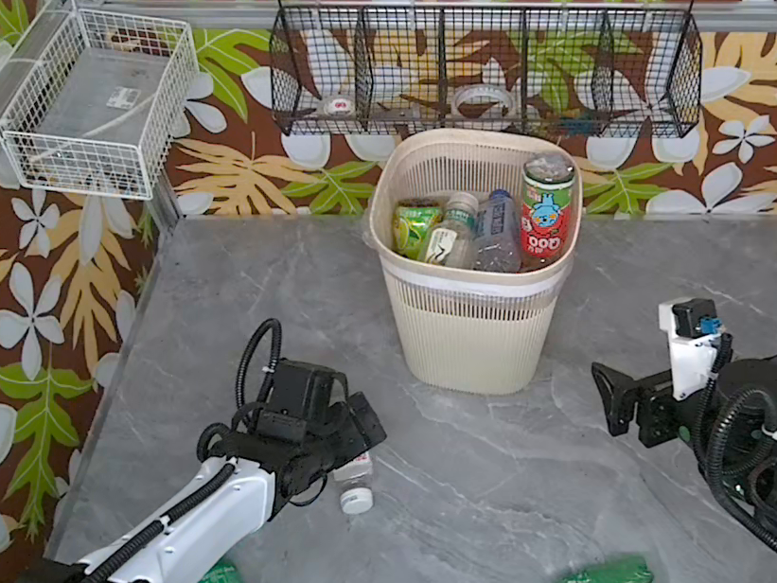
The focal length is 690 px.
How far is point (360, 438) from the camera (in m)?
0.81
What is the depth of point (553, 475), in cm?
93.2
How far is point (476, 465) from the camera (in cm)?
95.0
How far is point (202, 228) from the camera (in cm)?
123.8
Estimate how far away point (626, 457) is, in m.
0.95
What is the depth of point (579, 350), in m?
1.06
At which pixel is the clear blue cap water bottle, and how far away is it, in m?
(496, 243), 0.847 m
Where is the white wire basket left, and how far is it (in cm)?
(92, 99), 87.0 cm
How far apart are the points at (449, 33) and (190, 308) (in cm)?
59.0
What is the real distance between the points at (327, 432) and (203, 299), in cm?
45.2
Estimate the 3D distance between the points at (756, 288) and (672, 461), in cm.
36.2
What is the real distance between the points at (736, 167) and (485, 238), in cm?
55.5
